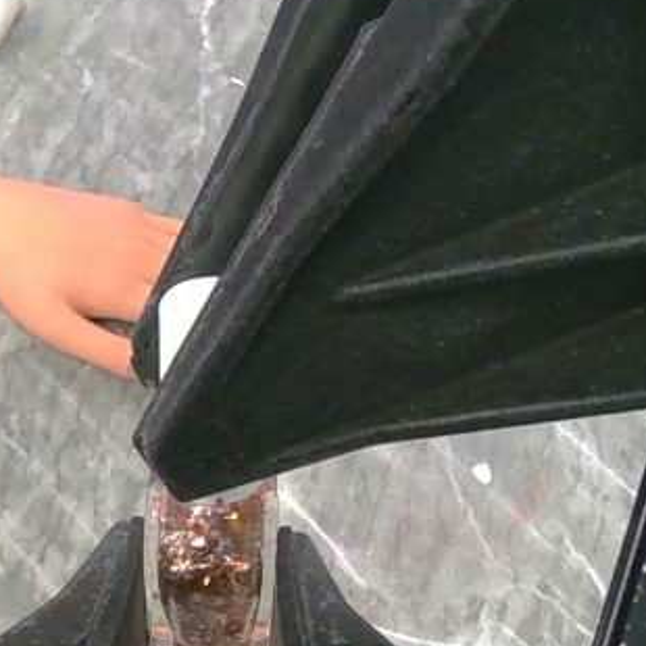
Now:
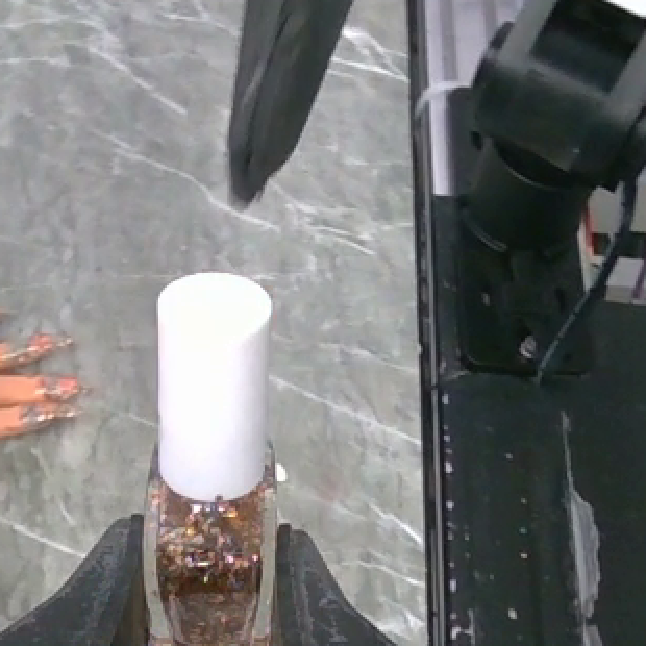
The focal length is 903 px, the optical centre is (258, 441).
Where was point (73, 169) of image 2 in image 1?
hidden
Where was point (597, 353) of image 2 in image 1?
out of view
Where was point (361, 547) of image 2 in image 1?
[541, 576]
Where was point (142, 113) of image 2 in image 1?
hidden
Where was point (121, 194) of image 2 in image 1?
hidden
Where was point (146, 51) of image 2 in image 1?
hidden
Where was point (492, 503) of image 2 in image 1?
out of view
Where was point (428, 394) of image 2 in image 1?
out of view
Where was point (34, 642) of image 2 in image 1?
on the gripper
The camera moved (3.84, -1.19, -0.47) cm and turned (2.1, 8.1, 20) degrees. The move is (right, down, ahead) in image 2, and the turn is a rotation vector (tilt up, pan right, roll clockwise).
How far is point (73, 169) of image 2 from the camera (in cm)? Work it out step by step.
Same point in image 1: hidden, so can't triangulate
Depth by eye ≈ 52.5 cm
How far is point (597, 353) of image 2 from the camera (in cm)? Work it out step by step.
Same point in image 1: out of view, so can't triangulate
Depth by eye ≈ 48.2 cm
